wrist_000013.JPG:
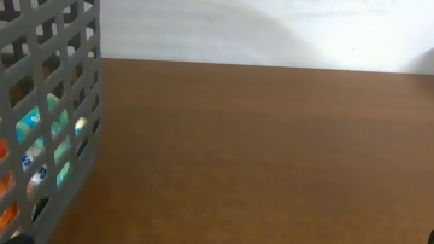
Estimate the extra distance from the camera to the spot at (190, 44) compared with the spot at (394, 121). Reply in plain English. 6.4 inches.
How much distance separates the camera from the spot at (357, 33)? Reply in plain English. Close to 23.2 inches.
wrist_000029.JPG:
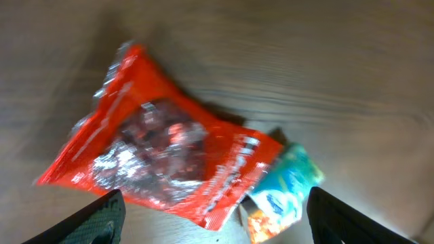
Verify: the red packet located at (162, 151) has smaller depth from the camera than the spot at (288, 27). Yes
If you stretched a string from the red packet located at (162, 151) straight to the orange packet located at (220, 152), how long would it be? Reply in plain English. About 1.9 inches, straight-line.
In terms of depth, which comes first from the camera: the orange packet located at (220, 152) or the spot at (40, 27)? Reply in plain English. The spot at (40, 27) is closer.
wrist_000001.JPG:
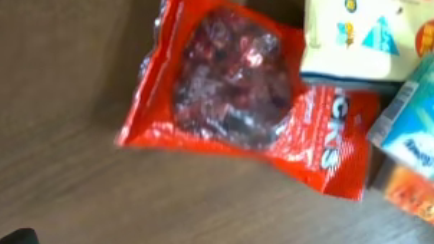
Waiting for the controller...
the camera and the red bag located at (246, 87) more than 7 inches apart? Yes
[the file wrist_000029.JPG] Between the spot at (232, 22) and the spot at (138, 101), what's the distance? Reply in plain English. Approximately 3.7 inches.
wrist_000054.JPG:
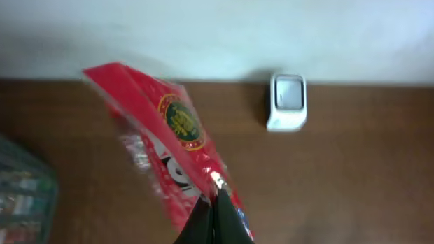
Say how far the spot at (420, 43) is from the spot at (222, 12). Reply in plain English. approx 19.3 inches
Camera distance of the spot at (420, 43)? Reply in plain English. It's about 21.2 inches away.
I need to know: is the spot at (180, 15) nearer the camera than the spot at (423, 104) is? Yes
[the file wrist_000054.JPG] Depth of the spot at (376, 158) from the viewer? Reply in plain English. It's about 23.0 inches away.
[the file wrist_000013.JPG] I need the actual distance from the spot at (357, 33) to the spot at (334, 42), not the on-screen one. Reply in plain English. It comes to 1.5 inches.
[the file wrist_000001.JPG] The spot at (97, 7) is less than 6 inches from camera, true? No
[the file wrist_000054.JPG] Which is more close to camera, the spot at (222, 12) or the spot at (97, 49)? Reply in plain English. It looks like the spot at (222, 12) is nearer.
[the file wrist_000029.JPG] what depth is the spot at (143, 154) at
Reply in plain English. It's about 6.0 inches away.
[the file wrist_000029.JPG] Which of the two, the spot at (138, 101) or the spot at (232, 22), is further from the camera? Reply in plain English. I think the spot at (232, 22).
